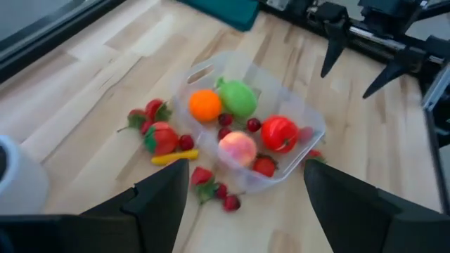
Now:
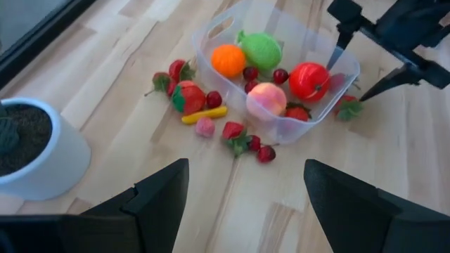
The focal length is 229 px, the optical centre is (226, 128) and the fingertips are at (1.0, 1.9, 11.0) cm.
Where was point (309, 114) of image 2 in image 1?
[276, 166]
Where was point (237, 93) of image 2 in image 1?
[209, 139]
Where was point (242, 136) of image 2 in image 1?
[209, 183]
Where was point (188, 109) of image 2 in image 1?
[159, 150]
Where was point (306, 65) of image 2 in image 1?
[277, 118]
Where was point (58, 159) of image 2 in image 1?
[14, 192]
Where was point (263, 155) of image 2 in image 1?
[229, 204]
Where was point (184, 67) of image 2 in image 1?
[161, 108]
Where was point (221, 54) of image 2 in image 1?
[198, 100]
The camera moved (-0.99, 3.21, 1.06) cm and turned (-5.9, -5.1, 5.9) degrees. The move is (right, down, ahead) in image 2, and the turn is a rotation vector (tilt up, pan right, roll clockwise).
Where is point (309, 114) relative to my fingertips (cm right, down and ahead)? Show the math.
Match in image 1: (276, 166)
Lens distortion: small
Corrected for the turn = (276, 166) rotated by (5.9, 5.1, -5.9) degrees = (300, 136)
Parallax in y = 136 − 114 = 22 px
Pixels from centre = 136 − 128 = 8 px
Depth = (focal length × move down − pixels from centre × move ahead) ÷ parallax = (229 × 3.21 − 8 × 1.06) ÷ 22 = (735.09 − 8.48) ÷ 22 = 726.61 ÷ 22 = 33.0 cm
Right of the camera = (x − centre x) × depth ÷ focal length = (309 − 226) × 33.0 ÷ 229 = 12.0 cm
Down from the camera = (y − centre y) × depth ÷ focal length = (114 − 128) × 33.0 ÷ 229 = -2.0 cm
From the fingertips = (right, down, depth) − fingertips = (12.0, -2.0, 33.0) − (1.0, 1.9, 11.0) = (11.0, -3.9, 22.0) cm
Would closing now pinch that exact spot? no
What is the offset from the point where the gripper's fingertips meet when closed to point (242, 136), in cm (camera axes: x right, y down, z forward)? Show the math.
Match in image 1: (209, 183)
Lens distortion: small
Corrected for the turn = (209, 183) rotated by (5.9, 5.1, -5.9) degrees = (234, 159)
Parallax in y = 159 − 136 = 23 px
Pixels from centre = 159 − 128 = 31 px
Depth = (focal length × move down − pixels from centre × move ahead) ÷ parallax = (229 × 3.21 − 31 × 1.06) ÷ 23 = (735.09 − 32.86) ÷ 23 = 702.23 ÷ 23 = 30.5 cm
Right of the camera = (x − centre x) × depth ÷ focal length = (242 − 226) × 30.5 ÷ 229 = 2.1 cm
Down from the camera = (y − centre y) × depth ÷ focal length = (136 − 128) × 30.5 ÷ 229 = 1.1 cm
From the fingertips = (right, down, depth) − fingertips = (2.1, 1.1, 30.5) − (1.0, 1.9, 11.0) = (1.1, -0.8, 19.5) cm
Would closing now pinch that exact spot? no
